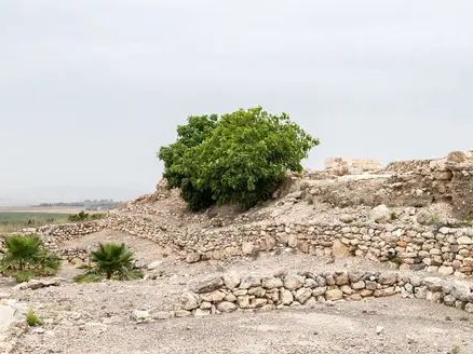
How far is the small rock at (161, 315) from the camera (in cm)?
839.8
